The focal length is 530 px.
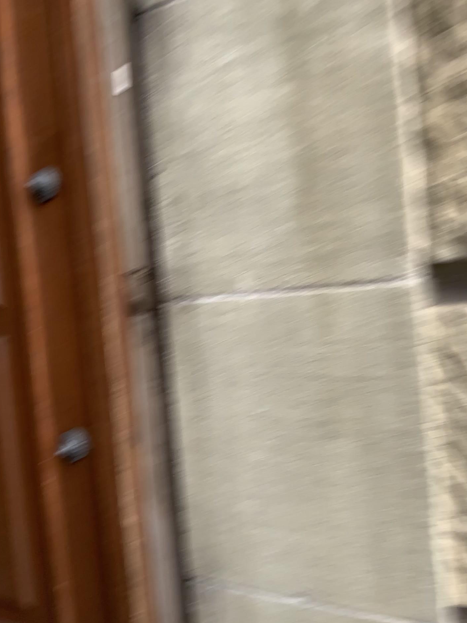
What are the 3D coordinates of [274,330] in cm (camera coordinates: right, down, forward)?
(7, 3, 86)

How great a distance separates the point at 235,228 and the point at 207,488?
46 centimetres

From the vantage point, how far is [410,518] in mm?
780

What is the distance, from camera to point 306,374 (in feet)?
2.74

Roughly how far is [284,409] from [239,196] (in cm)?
35

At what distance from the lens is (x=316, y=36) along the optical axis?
790mm

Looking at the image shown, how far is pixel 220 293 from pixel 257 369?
143 mm

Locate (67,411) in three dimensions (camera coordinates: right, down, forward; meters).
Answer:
(-0.34, 0.20, 1.07)

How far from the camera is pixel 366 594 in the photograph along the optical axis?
0.82m

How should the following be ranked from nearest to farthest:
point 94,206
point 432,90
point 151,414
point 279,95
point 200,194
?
point 432,90, point 279,95, point 200,194, point 94,206, point 151,414

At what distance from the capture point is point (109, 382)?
98 centimetres

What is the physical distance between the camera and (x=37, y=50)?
1037 mm

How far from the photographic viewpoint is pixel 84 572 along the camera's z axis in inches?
42.6

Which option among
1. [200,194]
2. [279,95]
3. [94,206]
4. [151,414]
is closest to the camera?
[279,95]

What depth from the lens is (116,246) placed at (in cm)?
100

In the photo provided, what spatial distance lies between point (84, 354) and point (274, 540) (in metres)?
0.49

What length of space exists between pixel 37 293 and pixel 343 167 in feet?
2.12

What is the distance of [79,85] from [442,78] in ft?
2.05

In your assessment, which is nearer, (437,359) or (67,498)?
(437,359)

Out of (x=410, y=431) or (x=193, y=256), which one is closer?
(x=410, y=431)

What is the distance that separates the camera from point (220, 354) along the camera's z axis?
908mm

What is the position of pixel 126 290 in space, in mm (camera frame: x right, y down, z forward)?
(-206, -40, 1015)

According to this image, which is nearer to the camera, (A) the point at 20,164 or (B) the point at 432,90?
(B) the point at 432,90
